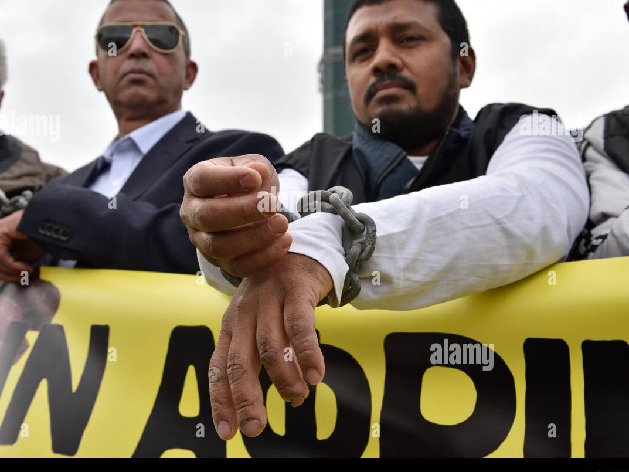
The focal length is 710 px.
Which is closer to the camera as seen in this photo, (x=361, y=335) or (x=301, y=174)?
(x=361, y=335)

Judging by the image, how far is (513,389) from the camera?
172 cm

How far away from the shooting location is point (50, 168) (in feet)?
11.9

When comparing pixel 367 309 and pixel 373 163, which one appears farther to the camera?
pixel 373 163

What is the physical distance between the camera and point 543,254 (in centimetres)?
173

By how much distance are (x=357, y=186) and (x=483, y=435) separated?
35.6 inches

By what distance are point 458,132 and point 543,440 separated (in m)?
1.02

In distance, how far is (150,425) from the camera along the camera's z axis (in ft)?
6.76

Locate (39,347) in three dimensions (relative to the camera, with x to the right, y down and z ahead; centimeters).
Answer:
(-94, 38, 239)

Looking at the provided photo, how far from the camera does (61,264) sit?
2.88 metres

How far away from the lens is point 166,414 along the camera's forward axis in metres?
2.06

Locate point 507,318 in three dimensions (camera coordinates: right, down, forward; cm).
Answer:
(47, 20, 175)

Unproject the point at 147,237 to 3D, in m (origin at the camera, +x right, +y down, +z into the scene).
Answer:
(-0.56, 0.01, 2.36)

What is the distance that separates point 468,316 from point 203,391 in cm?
79

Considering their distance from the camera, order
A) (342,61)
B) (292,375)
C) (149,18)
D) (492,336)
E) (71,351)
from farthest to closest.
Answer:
(342,61) → (149,18) → (71,351) → (492,336) → (292,375)

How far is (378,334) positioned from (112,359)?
0.88m

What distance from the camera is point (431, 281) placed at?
5.19 feet

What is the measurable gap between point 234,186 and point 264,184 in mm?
62

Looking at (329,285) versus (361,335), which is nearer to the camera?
(329,285)

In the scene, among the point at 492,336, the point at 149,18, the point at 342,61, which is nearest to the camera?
the point at 492,336

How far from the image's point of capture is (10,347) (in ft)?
8.00

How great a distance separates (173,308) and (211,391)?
0.99 metres

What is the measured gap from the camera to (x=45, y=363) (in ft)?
7.65
